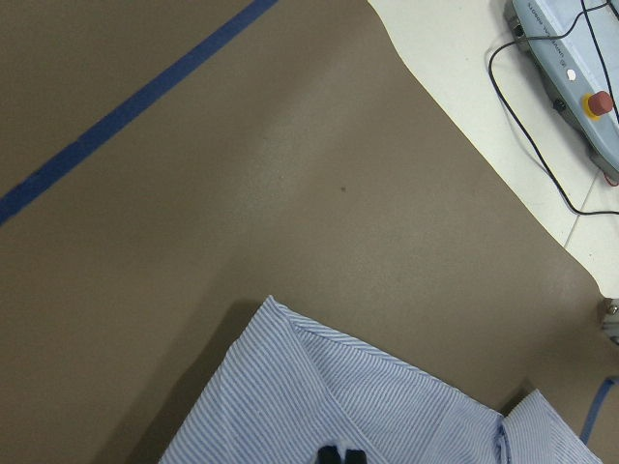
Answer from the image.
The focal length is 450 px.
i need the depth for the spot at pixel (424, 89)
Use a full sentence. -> From where the picture was taken, the spot at pixel (424, 89) is about 34.7 centimetres away.
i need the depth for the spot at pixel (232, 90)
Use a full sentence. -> From where the picture was taken, the spot at pixel (232, 90) is about 27.5 centimetres away.
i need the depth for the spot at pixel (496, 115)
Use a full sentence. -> From where the picture was taken, the spot at pixel (496, 115) is about 54.4 centimetres away.
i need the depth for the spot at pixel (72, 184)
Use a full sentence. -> From where the picture was taken, the spot at pixel (72, 184) is about 22.5 centimetres away.
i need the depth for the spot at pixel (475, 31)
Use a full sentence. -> From where the picture was taken, the spot at pixel (475, 31) is about 55.4 centimetres away.
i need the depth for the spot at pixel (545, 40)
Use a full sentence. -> From where the picture was taken, the spot at pixel (545, 40) is about 56.0 centimetres away.
